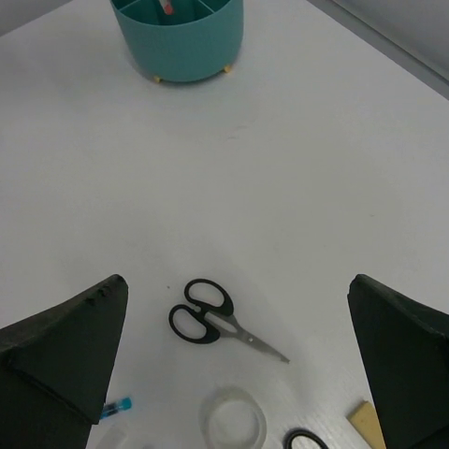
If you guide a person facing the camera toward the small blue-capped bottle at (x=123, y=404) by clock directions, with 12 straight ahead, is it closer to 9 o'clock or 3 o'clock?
3 o'clock
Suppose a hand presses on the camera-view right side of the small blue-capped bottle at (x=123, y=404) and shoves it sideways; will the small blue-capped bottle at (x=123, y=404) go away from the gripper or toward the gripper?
away from the gripper
